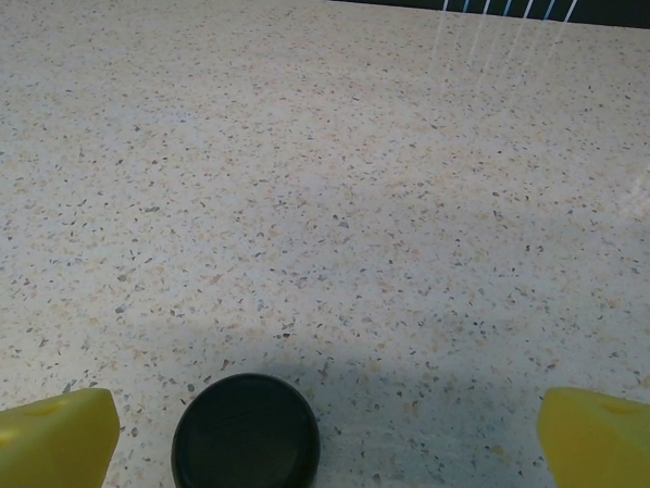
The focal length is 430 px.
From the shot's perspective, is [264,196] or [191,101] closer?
[264,196]

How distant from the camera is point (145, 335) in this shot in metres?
0.178

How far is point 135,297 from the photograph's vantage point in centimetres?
19.0

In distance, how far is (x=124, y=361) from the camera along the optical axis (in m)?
0.171

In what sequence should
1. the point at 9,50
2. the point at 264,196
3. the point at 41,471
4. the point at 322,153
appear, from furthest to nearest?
the point at 9,50, the point at 322,153, the point at 264,196, the point at 41,471

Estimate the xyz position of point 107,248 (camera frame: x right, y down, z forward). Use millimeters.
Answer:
(-107, 2, 207)

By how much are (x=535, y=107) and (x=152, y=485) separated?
0.317 m

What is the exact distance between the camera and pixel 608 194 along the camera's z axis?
24.6 cm

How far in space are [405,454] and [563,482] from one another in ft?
0.249

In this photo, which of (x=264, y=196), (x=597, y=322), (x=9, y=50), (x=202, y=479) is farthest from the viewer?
(x=9, y=50)

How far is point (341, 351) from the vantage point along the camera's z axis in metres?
0.178

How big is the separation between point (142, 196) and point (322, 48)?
19.7cm

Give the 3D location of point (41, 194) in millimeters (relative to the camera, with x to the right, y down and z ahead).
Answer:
(-154, -27, 228)

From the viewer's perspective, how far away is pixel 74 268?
0.650ft

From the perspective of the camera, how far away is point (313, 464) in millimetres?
136

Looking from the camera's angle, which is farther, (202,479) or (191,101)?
(191,101)

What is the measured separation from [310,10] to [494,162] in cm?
23.5

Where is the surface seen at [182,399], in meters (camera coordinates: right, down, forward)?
(-0.055, 0.060, 0.162)

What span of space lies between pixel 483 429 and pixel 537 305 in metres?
0.067

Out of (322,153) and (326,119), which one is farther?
(326,119)

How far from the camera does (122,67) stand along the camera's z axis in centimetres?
31.2

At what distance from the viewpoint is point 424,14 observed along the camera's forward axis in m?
0.389

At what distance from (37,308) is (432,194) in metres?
0.203
